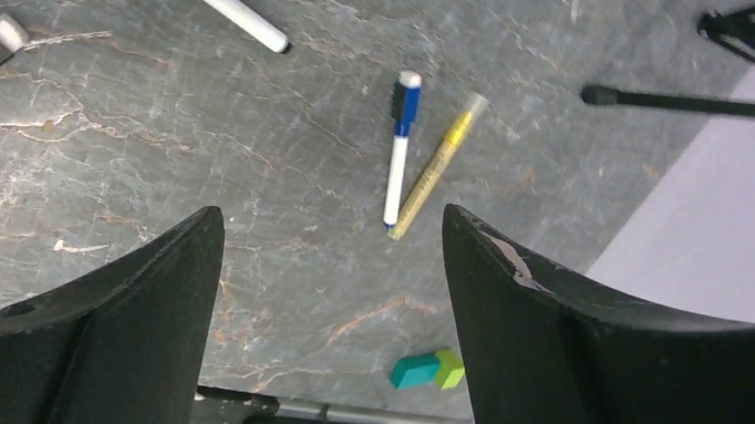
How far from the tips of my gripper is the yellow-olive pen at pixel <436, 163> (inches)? 7.9 inches
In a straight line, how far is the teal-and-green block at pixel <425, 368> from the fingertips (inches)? 14.4 inches
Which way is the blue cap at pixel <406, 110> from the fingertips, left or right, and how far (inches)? 1.8 inches right
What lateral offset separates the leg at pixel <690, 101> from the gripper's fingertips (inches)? 10.8 inches right
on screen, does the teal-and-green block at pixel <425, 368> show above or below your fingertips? Below
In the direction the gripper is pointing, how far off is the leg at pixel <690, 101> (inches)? 7.2 inches
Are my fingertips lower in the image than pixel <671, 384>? No
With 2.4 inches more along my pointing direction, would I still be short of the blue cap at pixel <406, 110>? Yes
